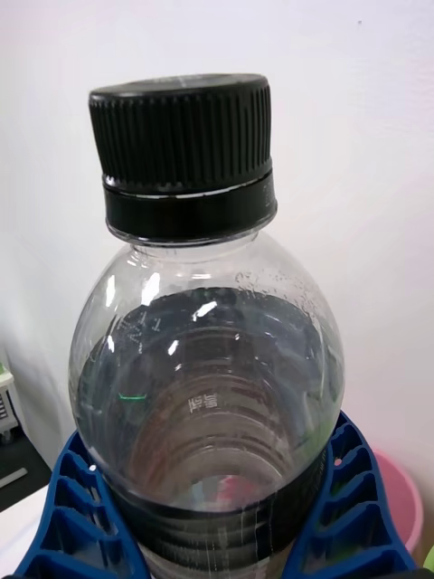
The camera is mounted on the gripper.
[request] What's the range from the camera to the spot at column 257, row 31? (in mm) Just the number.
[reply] 313
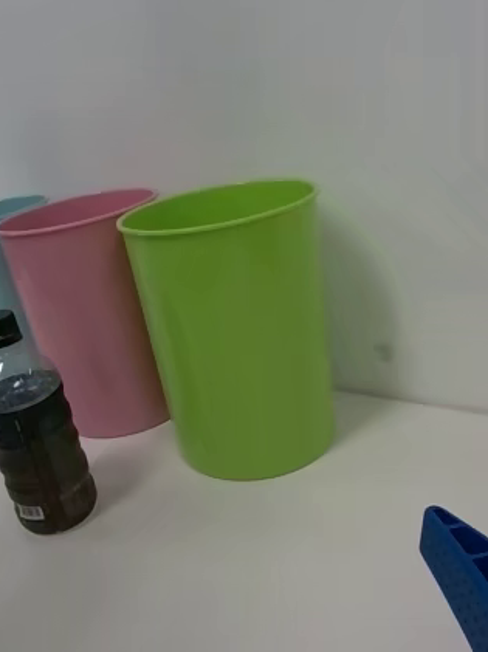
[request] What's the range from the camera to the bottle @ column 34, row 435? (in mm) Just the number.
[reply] 447
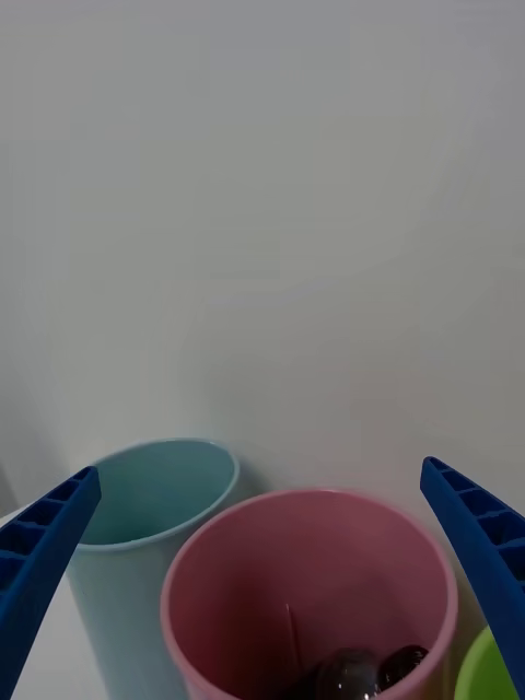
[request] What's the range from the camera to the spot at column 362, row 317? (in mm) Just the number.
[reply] 286
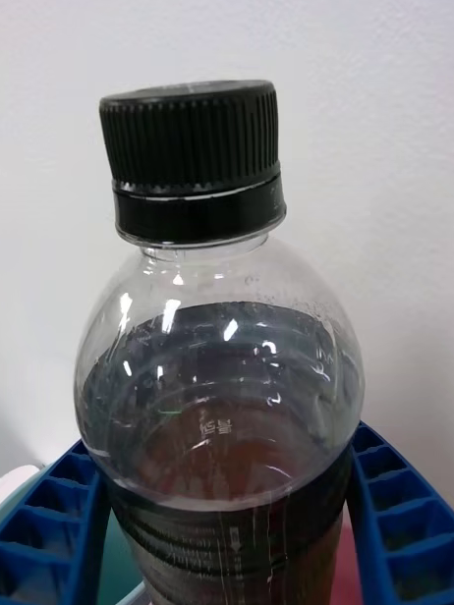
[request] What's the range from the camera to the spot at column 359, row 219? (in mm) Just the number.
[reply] 312
